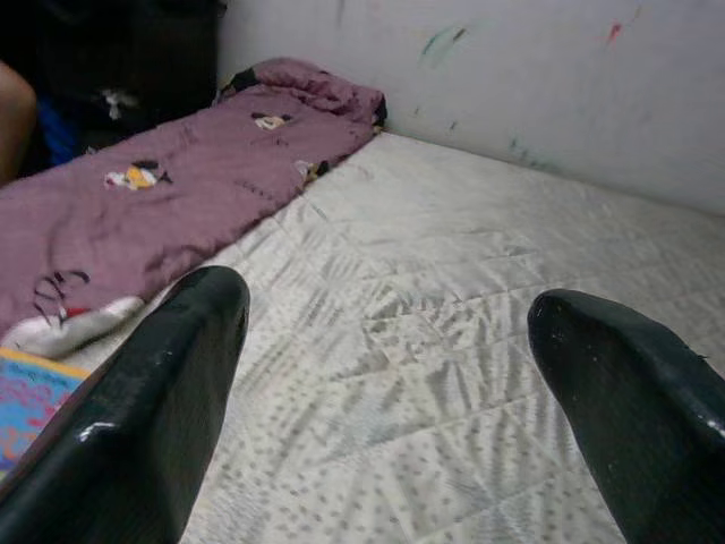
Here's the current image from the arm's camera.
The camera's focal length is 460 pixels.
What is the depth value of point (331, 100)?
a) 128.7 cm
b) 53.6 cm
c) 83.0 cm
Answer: a) 128.7 cm
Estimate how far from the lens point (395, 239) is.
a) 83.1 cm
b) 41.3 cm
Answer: a) 83.1 cm
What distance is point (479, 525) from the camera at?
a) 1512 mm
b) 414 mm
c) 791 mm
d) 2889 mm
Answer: b) 414 mm
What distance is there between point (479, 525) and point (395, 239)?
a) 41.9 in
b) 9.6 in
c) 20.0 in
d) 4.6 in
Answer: c) 20.0 in
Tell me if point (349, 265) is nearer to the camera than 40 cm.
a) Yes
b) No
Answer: b) No
